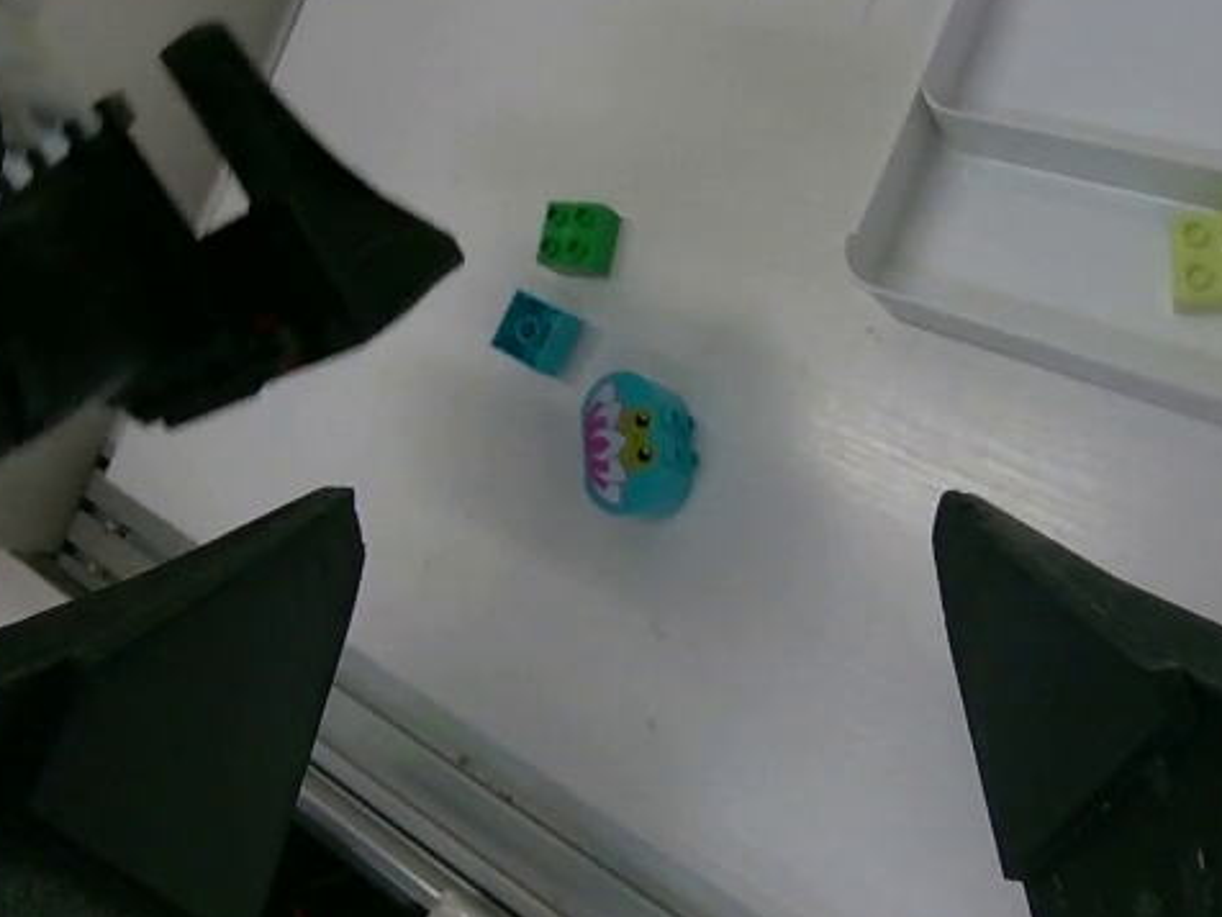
Which vertical direction in the frame gets the green brick at (x=584, y=229) over to the white tray at (x=1215, y=8)? Return JSON.

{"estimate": "up"}

Pretend the robot grabs the white tray at (x=1215, y=8) and brings it to the green brick at (x=584, y=229). Does the gripper carry it left or right in the frame? Return JSON.

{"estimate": "left"}

Is the width of the green brick at (x=584, y=229) shorter than 0.072 meters? Return JSON.

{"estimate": true}

